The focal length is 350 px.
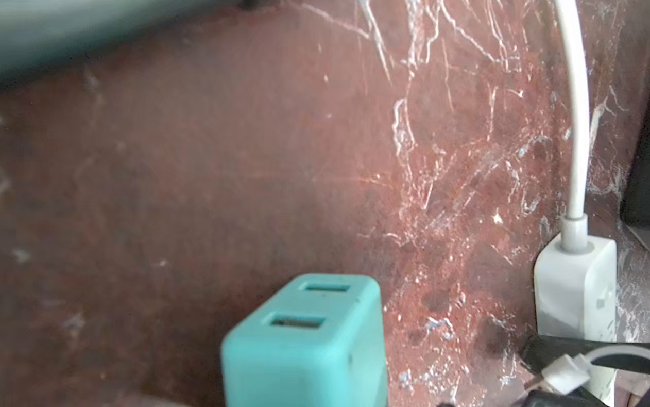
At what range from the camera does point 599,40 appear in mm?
190

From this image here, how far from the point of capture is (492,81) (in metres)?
0.141

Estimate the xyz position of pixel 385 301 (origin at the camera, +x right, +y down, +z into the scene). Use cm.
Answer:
(2.2, 3.3, 12.0)

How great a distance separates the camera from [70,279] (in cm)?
7.2

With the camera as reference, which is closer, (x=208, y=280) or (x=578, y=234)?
(x=208, y=280)

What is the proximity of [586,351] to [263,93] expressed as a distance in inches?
7.25

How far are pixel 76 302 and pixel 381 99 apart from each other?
0.093 meters

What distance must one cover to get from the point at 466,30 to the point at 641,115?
0.210 metres

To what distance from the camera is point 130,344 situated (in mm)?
79

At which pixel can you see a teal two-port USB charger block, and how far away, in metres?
[307, 397], 0.061 metres

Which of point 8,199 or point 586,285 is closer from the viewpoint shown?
point 8,199

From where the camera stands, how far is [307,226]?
10.0 centimetres

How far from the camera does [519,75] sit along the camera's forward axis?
0.493 ft

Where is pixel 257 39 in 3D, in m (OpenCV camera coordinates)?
(-0.016, -0.037, 0.088)

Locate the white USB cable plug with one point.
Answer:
(564, 376)

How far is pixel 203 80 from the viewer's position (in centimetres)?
8.2

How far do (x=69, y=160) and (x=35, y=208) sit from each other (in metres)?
0.010

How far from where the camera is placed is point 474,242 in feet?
0.478
